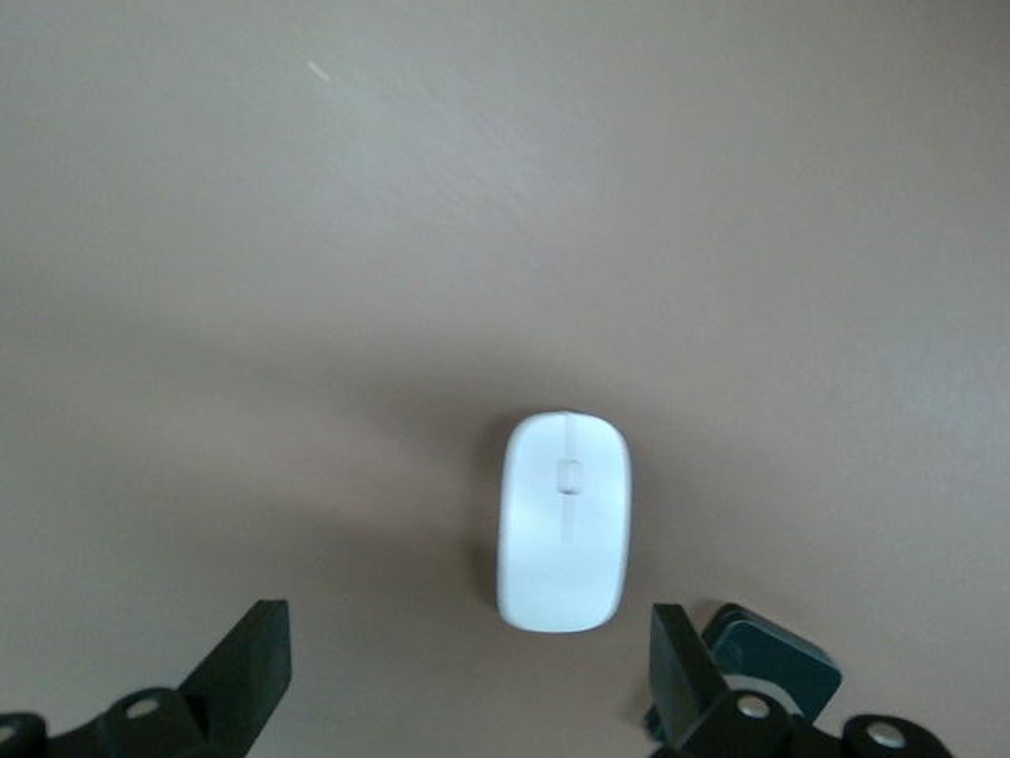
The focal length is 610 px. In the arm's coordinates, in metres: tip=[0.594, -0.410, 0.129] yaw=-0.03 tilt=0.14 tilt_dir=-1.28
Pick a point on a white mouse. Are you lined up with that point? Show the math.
White mouse: pixel (565, 480)
Where the gripper would land: (475, 451)
Gap right in the picture: about 0.041 m
Gap up in the picture: about -0.011 m
Picture right, in the arm's axes = (cos(yaw), sin(yaw)) = (cos(-0.03), sin(-0.03)) = (1.000, -0.030)
Picture up, in the arm's axes = (-sin(yaw), cos(yaw)) = (0.030, 1.000)
Move = gap right * picture right + gap up * picture up = 0.041 * (1.000, -0.030) + (-0.011) * (0.030, 1.000) = (0.041, -0.012) m
Target = tip + move = (0.594, -0.410) + (0.041, -0.012) = (0.635, -0.422) m
Distance to move = sqrt(0.041^2 + (-0.012)^2) = 0.043 m
Lined up (within 0.02 m)? 0.043 >= 0.02, so no
